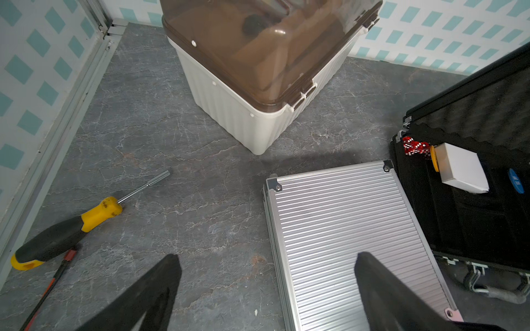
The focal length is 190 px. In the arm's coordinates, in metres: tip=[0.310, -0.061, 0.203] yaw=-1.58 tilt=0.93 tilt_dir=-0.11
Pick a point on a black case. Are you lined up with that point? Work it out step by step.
Black case: pixel (475, 228)
Spot straight below the gripper: (249, 259)
Error right in the image ≈ 0.383 m
Error up in the image ≈ 0.044 m
Image right, in the arm's axes = (cos(yaw), sin(yaw)) = (cos(-1.58), sin(-1.58)) = (-0.009, -1.000)
Image up, in the arm's axes = (-sin(yaw), cos(yaw)) = (1.000, -0.009)
Move = error right · image right + error up · image up = 0.383 · (-0.009, -1.000) + 0.044 · (1.000, -0.009) = (0.041, -0.383) m
Target = tip + move = (0.310, -0.061) + (0.041, -0.383) = (0.351, -0.444) m
Length of the move = √(0.041² + (-0.383)²) = 0.385 m
Lined up (within 0.02 m)? 0.385 ≥ 0.02, so no
